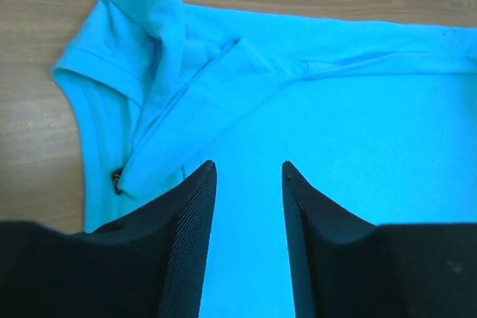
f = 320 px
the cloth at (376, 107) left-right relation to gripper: right
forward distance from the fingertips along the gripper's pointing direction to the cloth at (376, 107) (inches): 8
